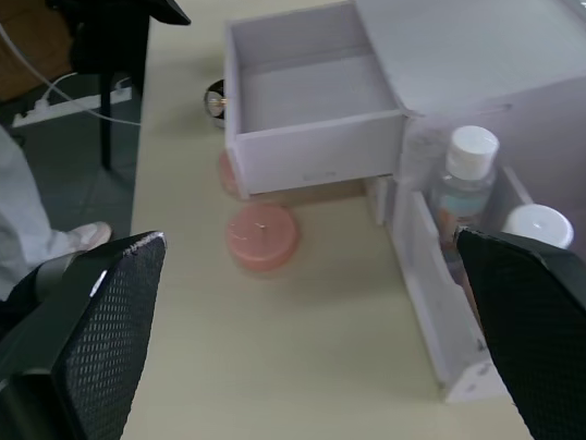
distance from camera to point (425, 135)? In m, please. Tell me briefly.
Its depth is about 0.243 m.
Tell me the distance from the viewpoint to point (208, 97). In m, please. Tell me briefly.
Somewhere near 0.415 m.
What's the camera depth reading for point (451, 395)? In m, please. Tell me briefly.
The camera is 0.253 m from point (451, 395).
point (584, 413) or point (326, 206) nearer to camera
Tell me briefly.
It's point (584, 413).
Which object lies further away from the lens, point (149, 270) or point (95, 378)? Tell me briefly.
Point (149, 270) lies farther out.
